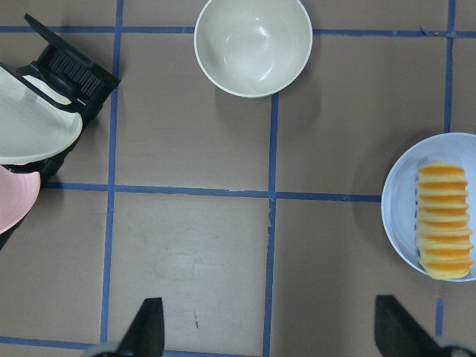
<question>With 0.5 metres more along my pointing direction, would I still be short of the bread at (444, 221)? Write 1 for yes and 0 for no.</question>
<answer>0</answer>
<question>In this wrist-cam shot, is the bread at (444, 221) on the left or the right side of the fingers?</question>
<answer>right</answer>
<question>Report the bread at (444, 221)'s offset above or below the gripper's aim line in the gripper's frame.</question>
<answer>down by 0.027 metres</answer>
